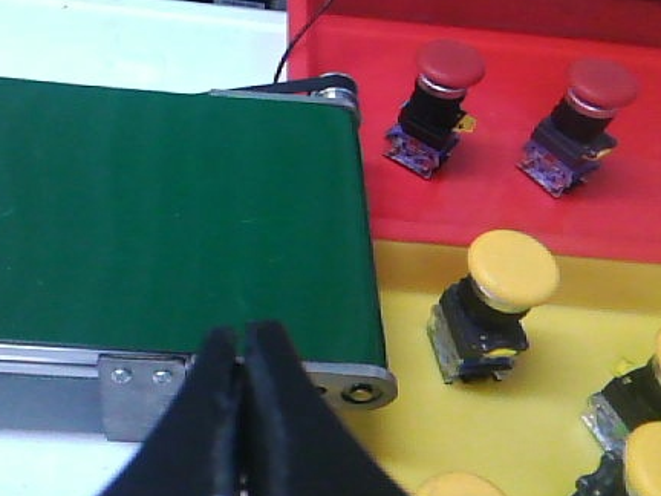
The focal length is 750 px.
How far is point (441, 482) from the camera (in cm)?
25.3
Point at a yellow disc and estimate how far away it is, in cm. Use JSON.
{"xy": [514, 271], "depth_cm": 31.2}
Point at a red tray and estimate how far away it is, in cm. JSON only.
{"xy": [658, 202], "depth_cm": 45.3}
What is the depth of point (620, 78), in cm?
40.5
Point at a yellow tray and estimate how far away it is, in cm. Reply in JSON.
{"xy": [514, 432], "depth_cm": 34.6}
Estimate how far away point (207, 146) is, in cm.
36.0
